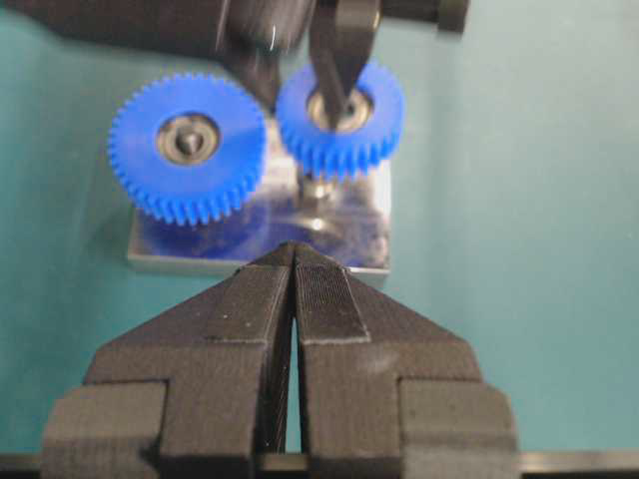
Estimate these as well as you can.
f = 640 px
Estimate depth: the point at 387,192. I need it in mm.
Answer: Maybe 367 mm.
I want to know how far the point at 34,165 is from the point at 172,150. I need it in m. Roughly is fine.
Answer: Best guess: 0.12 m.
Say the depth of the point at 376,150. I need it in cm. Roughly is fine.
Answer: The camera is 27 cm from the point at 376,150.
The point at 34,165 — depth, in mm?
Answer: It's roughly 390 mm from the lens.
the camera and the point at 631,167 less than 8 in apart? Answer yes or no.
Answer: no
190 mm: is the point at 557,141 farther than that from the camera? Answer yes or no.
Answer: yes
